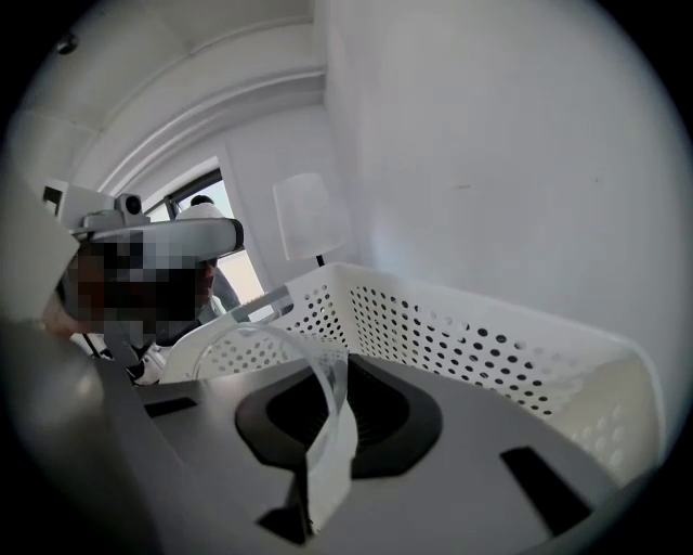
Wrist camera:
point (259, 158) camera depth - 1176 mm.
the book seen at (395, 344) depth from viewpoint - No book in this image.
basket pixel - (488, 348)
point (329, 188) distance from lens - 1404 mm.
